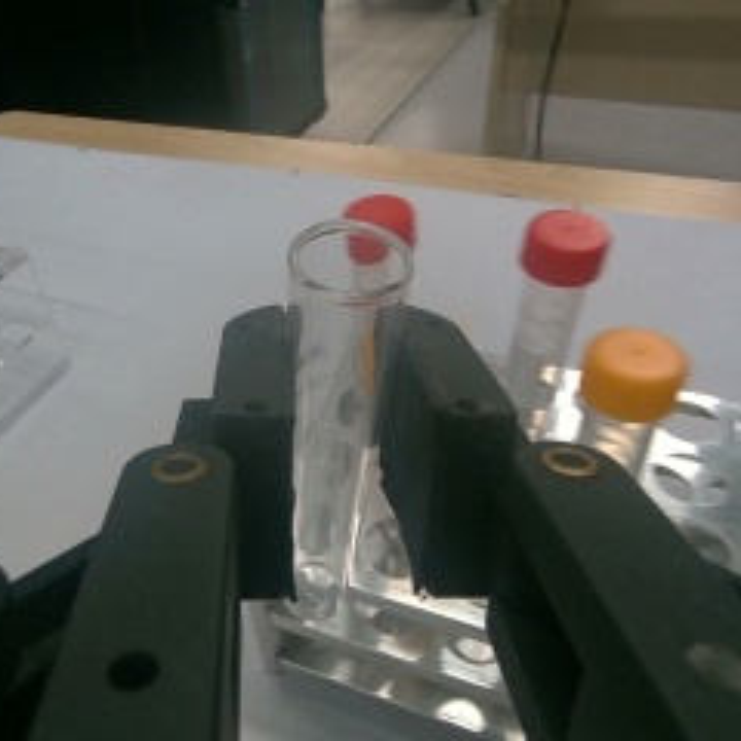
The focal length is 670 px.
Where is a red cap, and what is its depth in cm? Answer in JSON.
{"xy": [566, 239], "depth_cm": 17.0}
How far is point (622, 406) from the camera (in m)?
0.14
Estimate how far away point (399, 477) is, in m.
0.09
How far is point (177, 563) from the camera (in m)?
0.06
